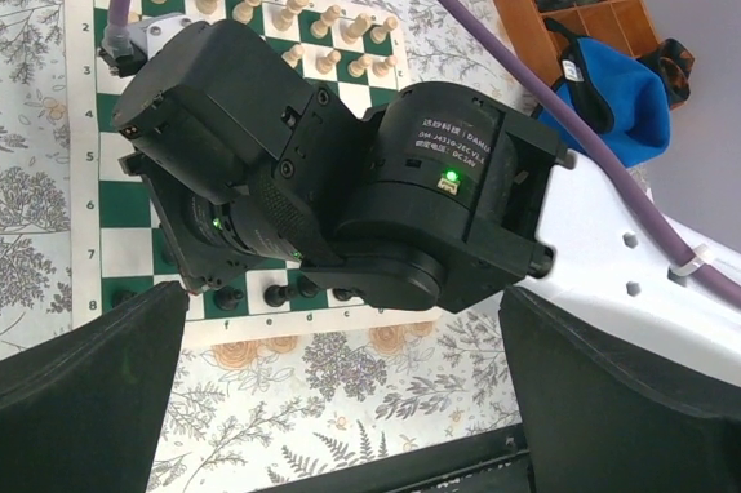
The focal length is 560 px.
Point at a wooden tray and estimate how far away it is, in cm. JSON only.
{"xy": [613, 20], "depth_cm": 76.5}
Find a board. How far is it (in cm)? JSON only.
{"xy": [119, 261], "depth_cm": 41.3}
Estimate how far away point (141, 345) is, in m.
0.118
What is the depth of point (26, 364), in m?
0.089
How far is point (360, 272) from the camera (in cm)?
20.1
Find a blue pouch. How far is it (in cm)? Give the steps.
Position in the image: (609, 87)
Opposite edges: (546, 20), (667, 147)
Apparent size = √((667 - 546)² + (147 - 20)²) = 175 px
Real size ≈ 21.0 cm
Depth = focal length · real size / apparent size = 560 · 21.0 / 175 = 67.2 cm
